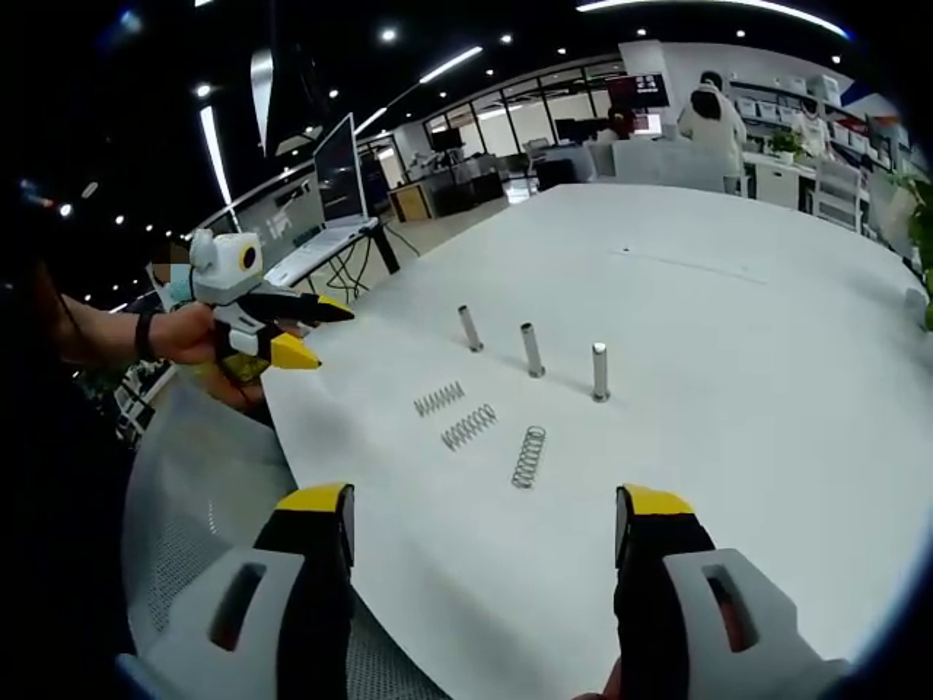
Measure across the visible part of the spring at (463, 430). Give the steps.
Real size ≈ 5.5 cm
Edges: (445, 444), (493, 410)
Apparent size = √((493 − 445)² + (444 − 410)²) = 59 px
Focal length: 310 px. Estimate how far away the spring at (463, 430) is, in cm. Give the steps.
Depth = focal length × real size ÷ apparent size = 310 × 5.5 ÷ 59 = 28.9 cm
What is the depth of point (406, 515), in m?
0.23
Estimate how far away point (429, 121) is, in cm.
481.4
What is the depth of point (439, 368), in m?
0.37
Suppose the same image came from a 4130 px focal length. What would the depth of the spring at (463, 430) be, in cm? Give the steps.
Depth = focal length × real size ÷ apparent size = 4130 × 5.5 ÷ 59 = 385.0 cm
